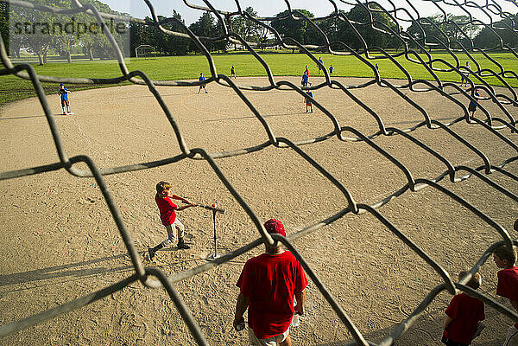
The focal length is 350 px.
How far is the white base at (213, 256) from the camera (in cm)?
424.2
